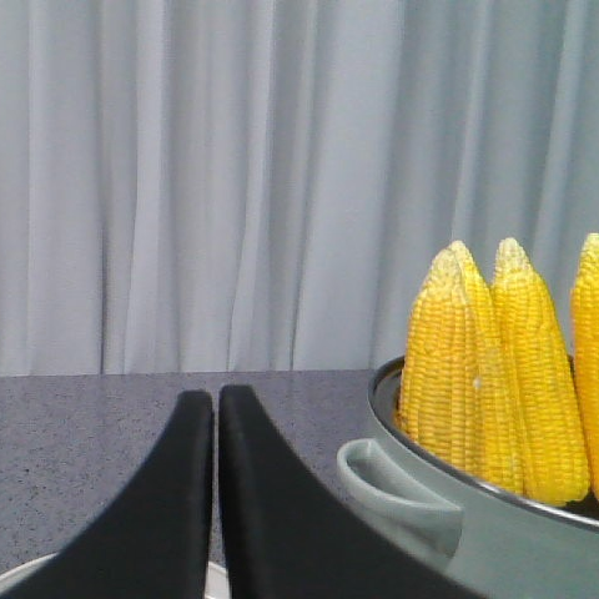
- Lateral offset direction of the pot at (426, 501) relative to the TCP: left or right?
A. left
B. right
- B
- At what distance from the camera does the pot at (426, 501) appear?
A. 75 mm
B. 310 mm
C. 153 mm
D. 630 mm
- B
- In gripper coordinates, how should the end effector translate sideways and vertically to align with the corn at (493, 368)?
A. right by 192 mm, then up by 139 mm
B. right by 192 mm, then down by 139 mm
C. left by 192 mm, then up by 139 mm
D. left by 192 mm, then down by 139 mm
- B
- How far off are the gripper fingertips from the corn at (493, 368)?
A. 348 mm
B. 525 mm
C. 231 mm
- A
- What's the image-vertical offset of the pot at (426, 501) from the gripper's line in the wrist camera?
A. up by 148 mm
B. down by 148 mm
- B
